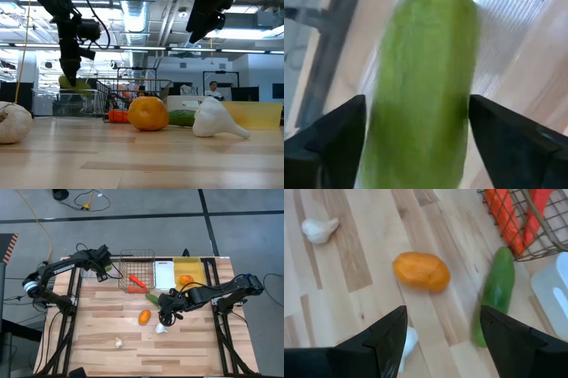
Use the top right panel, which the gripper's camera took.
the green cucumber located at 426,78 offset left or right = Right: 0.002 m.
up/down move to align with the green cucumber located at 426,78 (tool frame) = Up: 0.019 m.
